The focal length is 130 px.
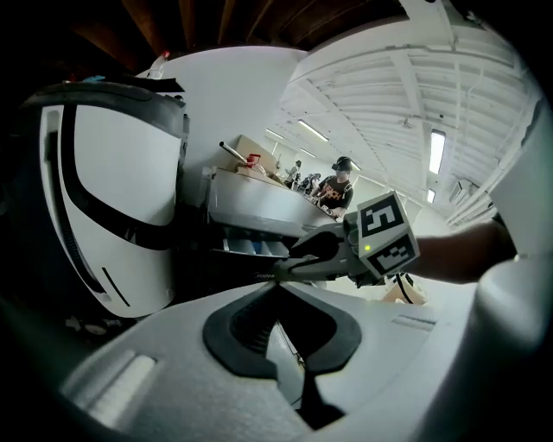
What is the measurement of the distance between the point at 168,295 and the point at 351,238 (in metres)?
0.752

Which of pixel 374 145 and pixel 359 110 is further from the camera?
pixel 374 145

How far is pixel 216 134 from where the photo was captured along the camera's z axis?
4.147 feet

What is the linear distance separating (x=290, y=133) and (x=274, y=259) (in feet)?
18.856

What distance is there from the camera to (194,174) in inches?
53.97

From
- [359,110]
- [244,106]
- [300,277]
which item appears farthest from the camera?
[359,110]

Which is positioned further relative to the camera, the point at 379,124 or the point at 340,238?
the point at 379,124

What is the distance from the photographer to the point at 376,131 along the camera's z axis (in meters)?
2.286

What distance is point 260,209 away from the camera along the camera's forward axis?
377mm

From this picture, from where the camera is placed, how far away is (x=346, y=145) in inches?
157.55

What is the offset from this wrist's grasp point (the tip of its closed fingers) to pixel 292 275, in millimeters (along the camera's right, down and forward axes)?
(19, 45, 102)

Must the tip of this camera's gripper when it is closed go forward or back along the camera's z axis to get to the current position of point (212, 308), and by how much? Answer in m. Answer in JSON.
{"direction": "back", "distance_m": 0.049}

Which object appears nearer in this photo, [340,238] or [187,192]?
[340,238]

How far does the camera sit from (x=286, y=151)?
17.904 feet

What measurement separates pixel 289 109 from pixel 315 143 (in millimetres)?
2002

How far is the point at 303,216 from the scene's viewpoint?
49.4 centimetres

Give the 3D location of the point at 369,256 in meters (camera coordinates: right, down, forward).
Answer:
(0.104, 0.043, 0.125)

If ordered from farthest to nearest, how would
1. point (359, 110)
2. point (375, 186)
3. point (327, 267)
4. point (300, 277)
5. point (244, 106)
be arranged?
point (375, 186) → point (359, 110) → point (244, 106) → point (300, 277) → point (327, 267)

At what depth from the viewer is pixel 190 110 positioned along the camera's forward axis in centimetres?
97.6

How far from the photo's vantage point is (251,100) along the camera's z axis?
121.7 centimetres

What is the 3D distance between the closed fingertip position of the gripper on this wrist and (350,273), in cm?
10.4

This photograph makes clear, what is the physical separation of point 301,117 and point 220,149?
11.733ft

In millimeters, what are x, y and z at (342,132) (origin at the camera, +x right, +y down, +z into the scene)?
(1990, -2618, 3273)

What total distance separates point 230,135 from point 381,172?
5.962 metres

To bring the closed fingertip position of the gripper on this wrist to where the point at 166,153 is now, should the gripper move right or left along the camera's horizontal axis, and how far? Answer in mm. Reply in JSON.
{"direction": "left", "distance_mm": 317}

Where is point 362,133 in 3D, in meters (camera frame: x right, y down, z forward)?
(2.293, -2.294, 2.745)

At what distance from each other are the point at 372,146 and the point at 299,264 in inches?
181.15
